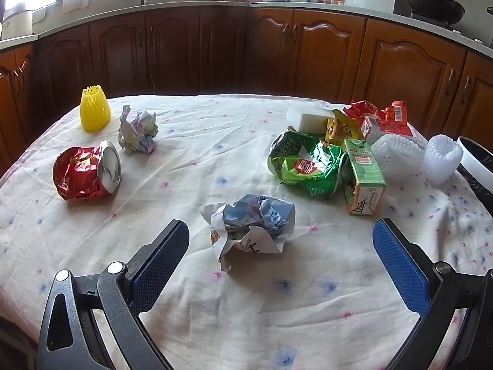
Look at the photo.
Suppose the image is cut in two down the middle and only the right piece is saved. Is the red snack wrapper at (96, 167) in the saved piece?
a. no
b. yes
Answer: a
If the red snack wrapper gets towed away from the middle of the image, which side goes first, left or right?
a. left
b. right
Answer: a
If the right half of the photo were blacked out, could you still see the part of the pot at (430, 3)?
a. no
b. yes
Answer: a
